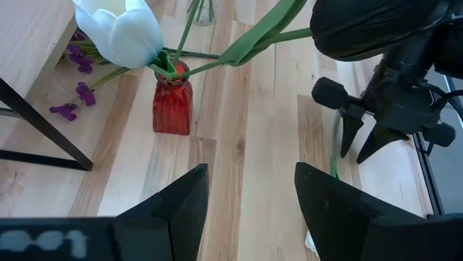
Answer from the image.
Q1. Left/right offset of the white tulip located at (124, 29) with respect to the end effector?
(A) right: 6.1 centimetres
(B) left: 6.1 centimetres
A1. B

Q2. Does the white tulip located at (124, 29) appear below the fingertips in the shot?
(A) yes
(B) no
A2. B

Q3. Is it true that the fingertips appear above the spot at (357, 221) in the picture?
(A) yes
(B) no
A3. A

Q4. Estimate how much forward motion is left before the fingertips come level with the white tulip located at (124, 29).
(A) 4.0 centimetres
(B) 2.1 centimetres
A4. B

